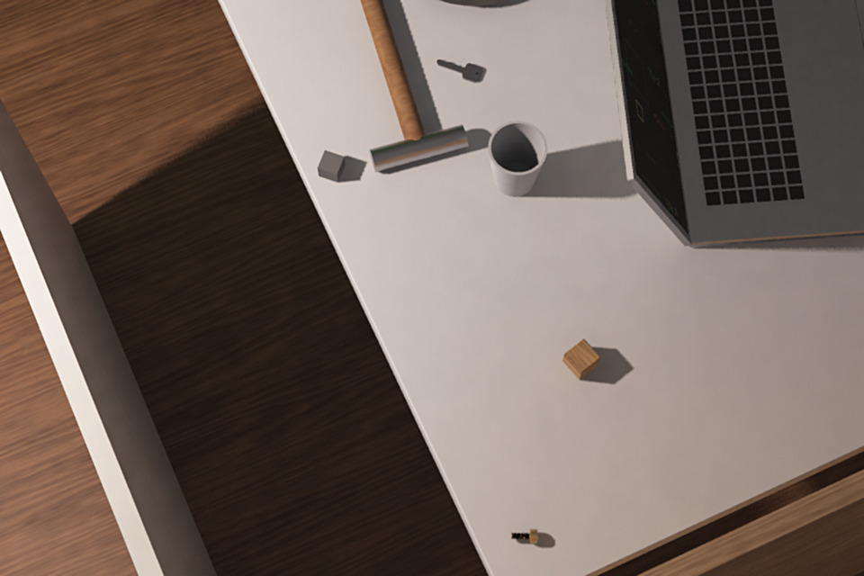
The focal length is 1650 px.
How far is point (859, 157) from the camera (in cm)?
187.6
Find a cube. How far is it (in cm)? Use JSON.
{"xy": [581, 359], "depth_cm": 177.9}
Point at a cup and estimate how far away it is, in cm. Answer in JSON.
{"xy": [517, 157], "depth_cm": 187.6}
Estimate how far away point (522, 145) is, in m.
1.85
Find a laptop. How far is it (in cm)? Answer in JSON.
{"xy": [742, 116], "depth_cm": 189.4}
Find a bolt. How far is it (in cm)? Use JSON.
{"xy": [527, 535], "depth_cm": 173.3}
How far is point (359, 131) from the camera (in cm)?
190.2
